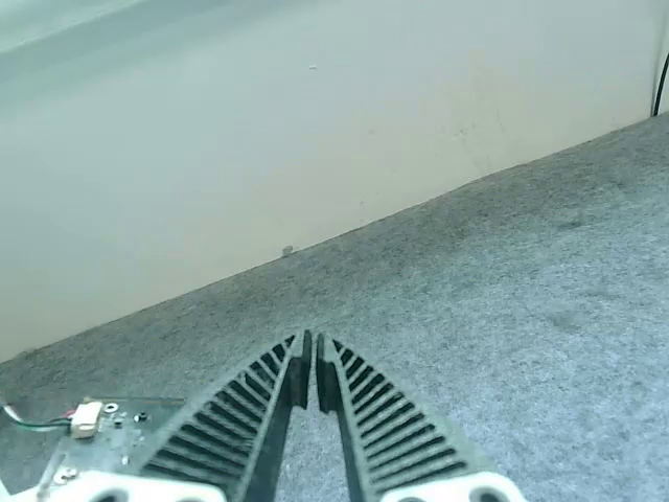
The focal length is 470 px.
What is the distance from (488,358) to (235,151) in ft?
0.898

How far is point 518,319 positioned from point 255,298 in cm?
22.1

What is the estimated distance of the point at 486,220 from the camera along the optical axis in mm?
401

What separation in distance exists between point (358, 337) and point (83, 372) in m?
0.245

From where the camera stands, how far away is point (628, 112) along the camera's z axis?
1.547 ft

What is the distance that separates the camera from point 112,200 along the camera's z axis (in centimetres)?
41.3

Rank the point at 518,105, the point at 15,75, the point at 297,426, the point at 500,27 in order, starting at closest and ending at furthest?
the point at 297,426 → the point at 15,75 → the point at 500,27 → the point at 518,105

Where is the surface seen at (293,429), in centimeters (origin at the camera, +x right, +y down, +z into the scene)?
(-3.1, 10.3, 27.4)

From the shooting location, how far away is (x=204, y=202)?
0.429 meters

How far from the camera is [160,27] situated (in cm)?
36.1

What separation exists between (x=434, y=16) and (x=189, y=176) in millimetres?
250

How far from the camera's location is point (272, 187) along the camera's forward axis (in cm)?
43.6

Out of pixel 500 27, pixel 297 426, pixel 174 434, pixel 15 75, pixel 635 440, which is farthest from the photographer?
pixel 500 27

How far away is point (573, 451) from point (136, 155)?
1.240ft

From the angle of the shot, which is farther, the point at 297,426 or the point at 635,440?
the point at 297,426

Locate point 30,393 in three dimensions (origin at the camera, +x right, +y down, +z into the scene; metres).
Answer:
(-0.265, 0.119, 0.395)

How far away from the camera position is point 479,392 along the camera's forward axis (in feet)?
0.842

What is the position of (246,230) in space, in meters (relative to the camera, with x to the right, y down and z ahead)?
(-0.096, -0.020, 0.449)

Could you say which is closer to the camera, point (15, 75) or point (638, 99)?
point (15, 75)

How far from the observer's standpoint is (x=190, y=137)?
0.402 meters

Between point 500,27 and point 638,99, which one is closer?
point 500,27

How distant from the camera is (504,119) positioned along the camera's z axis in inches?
17.75

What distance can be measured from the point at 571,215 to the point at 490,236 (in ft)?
0.206
